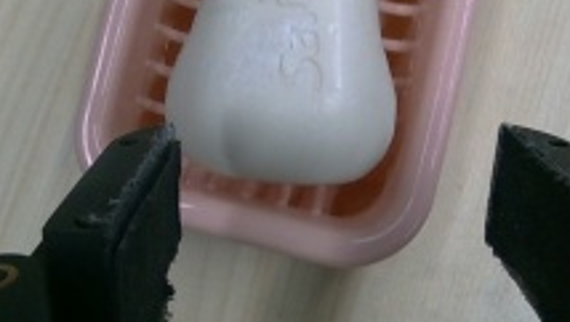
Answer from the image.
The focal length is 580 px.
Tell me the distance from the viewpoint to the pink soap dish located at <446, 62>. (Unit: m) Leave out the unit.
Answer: 0.131
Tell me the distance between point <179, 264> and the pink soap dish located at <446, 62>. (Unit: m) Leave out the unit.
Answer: 0.090
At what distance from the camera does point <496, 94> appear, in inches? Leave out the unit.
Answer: 6.4
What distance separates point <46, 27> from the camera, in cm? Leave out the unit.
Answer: 17.1
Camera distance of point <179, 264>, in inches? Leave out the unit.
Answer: 6.4
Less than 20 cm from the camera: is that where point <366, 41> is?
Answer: yep
